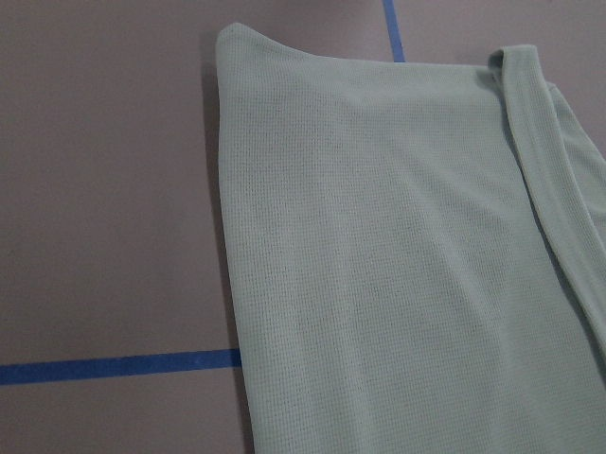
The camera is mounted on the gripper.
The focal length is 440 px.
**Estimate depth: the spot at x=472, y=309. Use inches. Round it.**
12 inches

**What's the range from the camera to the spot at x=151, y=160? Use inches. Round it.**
11 inches

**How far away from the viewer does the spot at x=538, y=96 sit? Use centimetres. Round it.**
37 centimetres

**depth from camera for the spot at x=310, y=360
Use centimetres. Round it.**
26 centimetres

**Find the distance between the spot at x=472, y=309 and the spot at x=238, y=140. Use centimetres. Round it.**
19 centimetres

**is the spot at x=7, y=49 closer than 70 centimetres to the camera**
Yes

